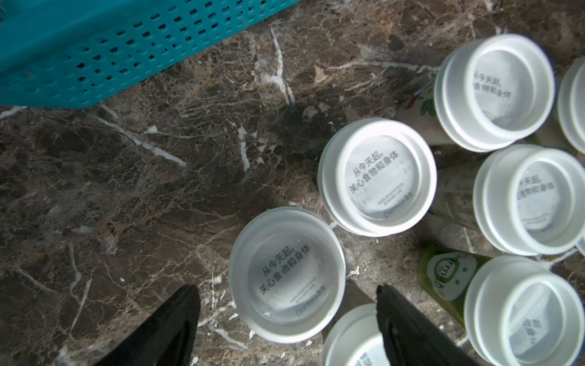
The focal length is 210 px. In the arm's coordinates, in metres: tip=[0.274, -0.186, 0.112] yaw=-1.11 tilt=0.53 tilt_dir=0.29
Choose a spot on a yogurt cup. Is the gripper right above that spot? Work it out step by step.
Yogurt cup: pixel (287, 262)
Spot straight below the gripper: (283, 275)
Offset right in the image ≈ 0.002 m
Offset up in the image ≈ 0.007 m
Image right, in the arm's axes = (cos(yaw), sin(yaw)) = (cos(-1.11), sin(-1.11)) = (0.445, -0.896)
Image up, in the arm's axes = (-sin(yaw), cos(yaw)) = (0.896, 0.445)
Move = offset right × image right + offset up × image up = 0.002 × (0.445, -0.896) + 0.007 × (0.896, 0.445) = (0.007, 0.001) m
New position = tip + move = (0.274, -0.186) + (0.007, 0.001) = (0.281, -0.185) m
Length of the move = √(0.007² + 0.001²) = 0.007 m
Lined up (within 0.02 m)? 0.007 < 0.02, so yes
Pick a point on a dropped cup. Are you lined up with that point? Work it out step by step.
Dropped cup: pixel (486, 103)
Spot straight below the gripper: (283, 275)
Offset right in the image ≈ 0.141 m
Offset up in the image ≈ 0.100 m
Image right, in the arm's axes = (cos(yaw), sin(yaw)) = (cos(-1.11), sin(-1.11)) = (0.445, -0.896)
Image up, in the arm's axes = (-sin(yaw), cos(yaw)) = (0.896, 0.445)
Move = offset right × image right + offset up × image up = 0.141 × (0.445, -0.896) + 0.100 × (0.896, 0.445) = (0.152, -0.082) m
New position = tip + move = (0.274, -0.186) + (0.152, -0.082) = (0.426, -0.268) m
Length of the move = √(0.152² + (-0.082)²) = 0.173 m
Lined up (within 0.02 m)? 0.173 ≥ 0.02, so no
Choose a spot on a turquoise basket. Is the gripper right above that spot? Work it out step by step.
Turquoise basket: pixel (80, 48)
Spot straight below the gripper: (283, 275)
Offset right in the image ≈ -0.109 m
Offset up in the image ≈ 0.116 m
Image right, in the arm's axes = (cos(yaw), sin(yaw)) = (cos(-1.11), sin(-1.11)) = (0.445, -0.896)
Image up, in the arm's axes = (-sin(yaw), cos(yaw)) = (0.896, 0.445)
Move = offset right × image right + offset up × image up = -0.109 × (0.445, -0.896) + 0.116 × (0.896, 0.445) = (0.055, 0.149) m
New position = tip + move = (0.274, -0.186) + (0.055, 0.149) = (0.329, -0.037) m
Length of the move = √(0.055² + 0.149²) = 0.159 m
Lined up (within 0.02 m)? 0.159 ≥ 0.02, so no
